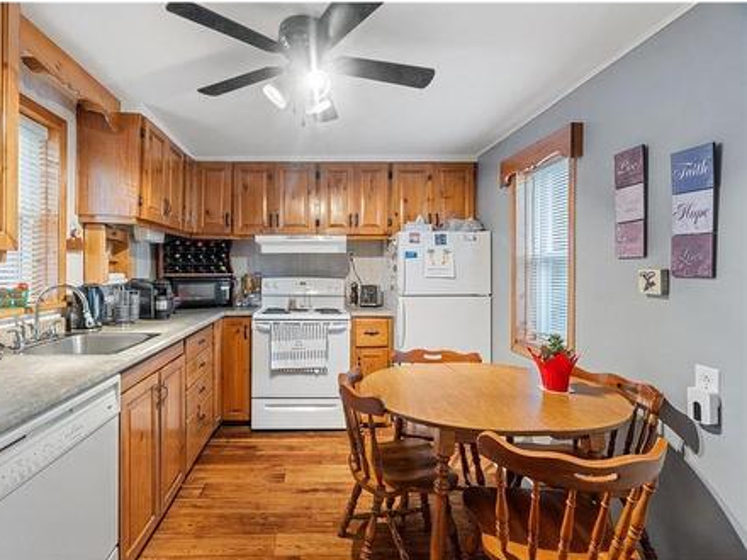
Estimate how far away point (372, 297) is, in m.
4.102
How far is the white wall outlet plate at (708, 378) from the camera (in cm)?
153.8
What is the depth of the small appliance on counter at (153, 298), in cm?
313.9
